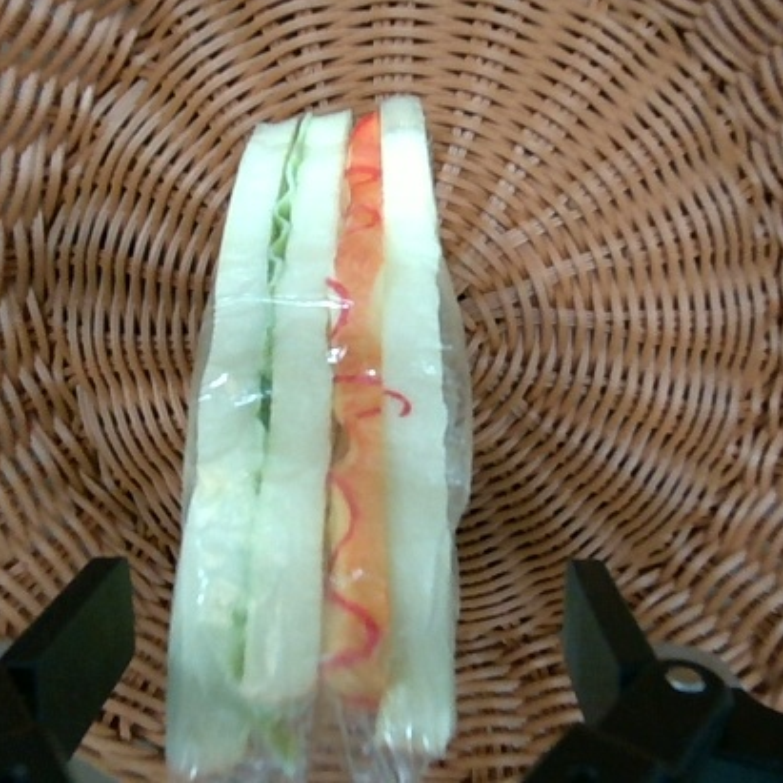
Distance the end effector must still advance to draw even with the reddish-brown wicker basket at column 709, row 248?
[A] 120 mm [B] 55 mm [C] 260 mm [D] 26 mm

[B] 55 mm

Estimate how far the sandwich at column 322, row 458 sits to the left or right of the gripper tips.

Left: 4 mm.

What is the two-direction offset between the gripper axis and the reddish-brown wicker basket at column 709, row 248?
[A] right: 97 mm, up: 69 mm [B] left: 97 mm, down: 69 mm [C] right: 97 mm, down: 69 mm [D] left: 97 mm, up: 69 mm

[A] right: 97 mm, up: 69 mm

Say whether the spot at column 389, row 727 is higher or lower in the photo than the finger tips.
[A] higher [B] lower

[B] lower

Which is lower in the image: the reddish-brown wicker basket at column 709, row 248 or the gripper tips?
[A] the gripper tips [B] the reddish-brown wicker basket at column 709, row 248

[A] the gripper tips

